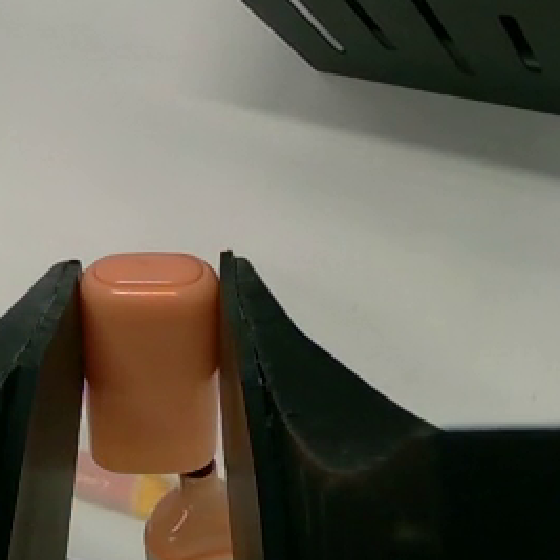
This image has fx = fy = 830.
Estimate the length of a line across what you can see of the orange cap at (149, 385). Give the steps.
True size ~ 4.0 cm
Edge pixels: (149, 254), (149, 472)
Size in pixels = 472 - 254 = 218 px
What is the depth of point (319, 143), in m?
0.42
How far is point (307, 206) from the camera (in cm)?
41.2
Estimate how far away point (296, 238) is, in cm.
41.0
